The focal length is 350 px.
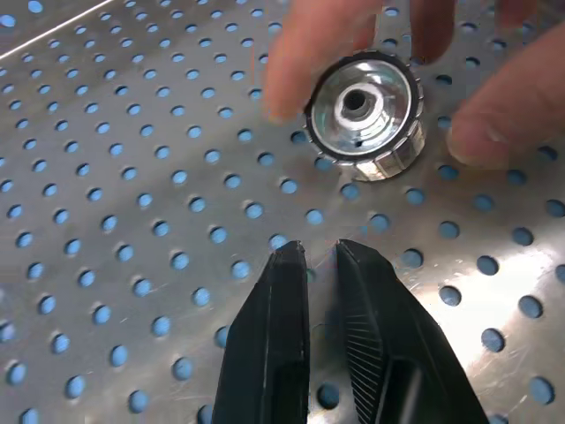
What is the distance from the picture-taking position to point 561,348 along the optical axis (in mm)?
94

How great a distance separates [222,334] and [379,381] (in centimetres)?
6.2

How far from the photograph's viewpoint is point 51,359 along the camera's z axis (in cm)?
11.8

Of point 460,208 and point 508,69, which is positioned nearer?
point 508,69

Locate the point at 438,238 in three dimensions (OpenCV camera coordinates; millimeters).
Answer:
(52, 9, 112)

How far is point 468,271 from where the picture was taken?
4.17 inches

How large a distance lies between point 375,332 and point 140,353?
0.275ft

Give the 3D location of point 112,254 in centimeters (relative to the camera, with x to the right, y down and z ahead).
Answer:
(-6.2, 1.6, 13.1)

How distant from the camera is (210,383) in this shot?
106 millimetres

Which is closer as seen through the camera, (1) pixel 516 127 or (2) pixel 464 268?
(1) pixel 516 127

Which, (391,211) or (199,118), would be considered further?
(199,118)

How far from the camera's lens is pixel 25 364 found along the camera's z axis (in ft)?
0.391

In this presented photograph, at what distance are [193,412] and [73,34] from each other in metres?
0.210

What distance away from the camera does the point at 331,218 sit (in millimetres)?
121

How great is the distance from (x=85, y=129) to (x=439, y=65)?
15.8 centimetres

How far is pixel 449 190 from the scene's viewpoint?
0.118 meters

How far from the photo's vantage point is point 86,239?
13.7cm

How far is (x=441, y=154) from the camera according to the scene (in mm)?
123

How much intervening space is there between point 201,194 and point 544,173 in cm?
12.0

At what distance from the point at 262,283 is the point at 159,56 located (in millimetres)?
150

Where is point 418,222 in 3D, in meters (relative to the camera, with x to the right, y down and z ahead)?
(0.047, 0.004, 0.115)

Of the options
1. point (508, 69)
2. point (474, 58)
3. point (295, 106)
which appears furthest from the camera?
point (474, 58)

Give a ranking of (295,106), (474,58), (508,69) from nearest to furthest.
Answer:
(508,69)
(295,106)
(474,58)
